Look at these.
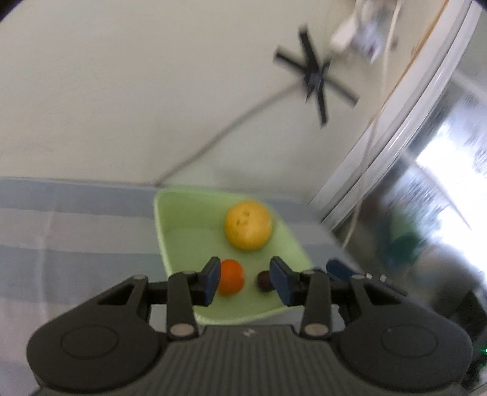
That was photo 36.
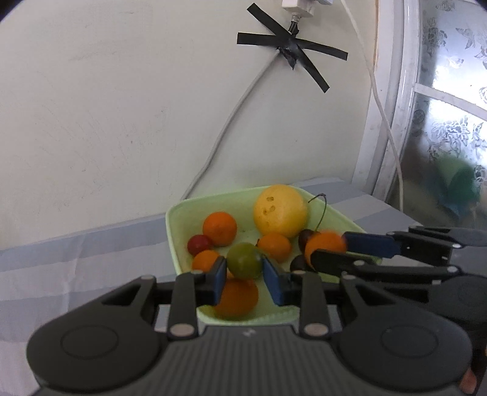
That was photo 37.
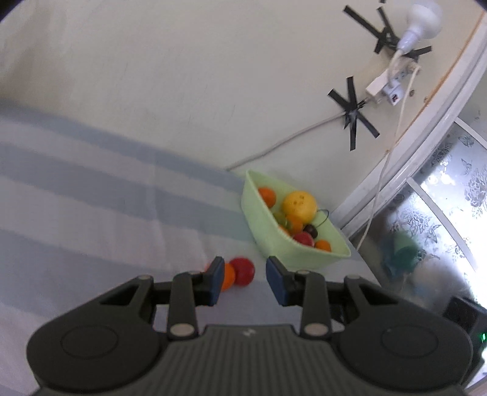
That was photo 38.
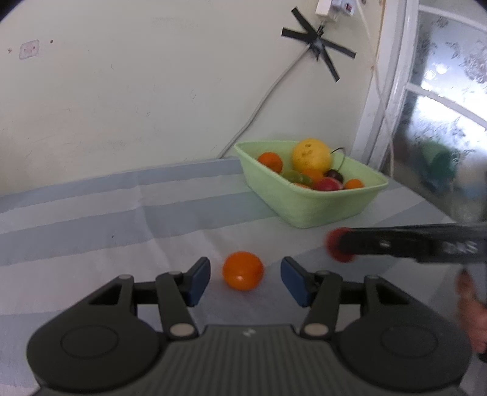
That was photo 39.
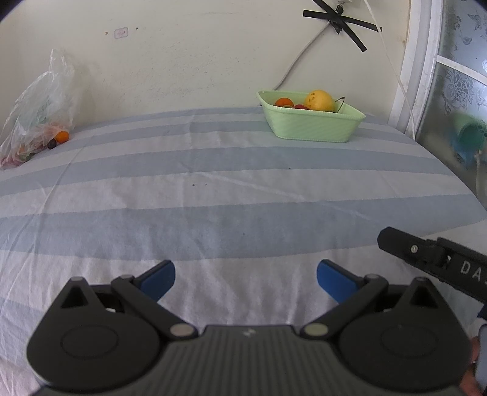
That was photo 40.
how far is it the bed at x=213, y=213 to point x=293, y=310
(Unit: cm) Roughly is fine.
11cm
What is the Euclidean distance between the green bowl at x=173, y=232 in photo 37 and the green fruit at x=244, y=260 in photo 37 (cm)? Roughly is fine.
9cm
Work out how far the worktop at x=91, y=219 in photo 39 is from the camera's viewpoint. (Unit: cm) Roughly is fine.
20cm
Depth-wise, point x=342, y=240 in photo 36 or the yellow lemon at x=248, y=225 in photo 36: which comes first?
the yellow lemon at x=248, y=225 in photo 36
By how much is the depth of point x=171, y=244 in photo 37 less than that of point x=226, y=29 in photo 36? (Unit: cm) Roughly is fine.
3cm
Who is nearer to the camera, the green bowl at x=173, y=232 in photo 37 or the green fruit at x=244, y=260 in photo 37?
the green fruit
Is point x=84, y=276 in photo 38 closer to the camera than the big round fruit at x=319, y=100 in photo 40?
yes
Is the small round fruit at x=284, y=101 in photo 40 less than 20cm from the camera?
no
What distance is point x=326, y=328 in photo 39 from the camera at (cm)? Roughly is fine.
6cm
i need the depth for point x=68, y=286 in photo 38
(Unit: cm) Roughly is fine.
12cm
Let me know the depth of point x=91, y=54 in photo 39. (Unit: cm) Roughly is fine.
19cm
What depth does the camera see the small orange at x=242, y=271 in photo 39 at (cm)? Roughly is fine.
15cm
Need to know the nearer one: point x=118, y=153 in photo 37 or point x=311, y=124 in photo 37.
point x=118, y=153 in photo 37
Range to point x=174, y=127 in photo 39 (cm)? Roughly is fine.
33cm
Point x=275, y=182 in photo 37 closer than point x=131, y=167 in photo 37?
no
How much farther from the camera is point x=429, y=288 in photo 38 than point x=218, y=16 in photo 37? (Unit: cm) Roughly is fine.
25cm
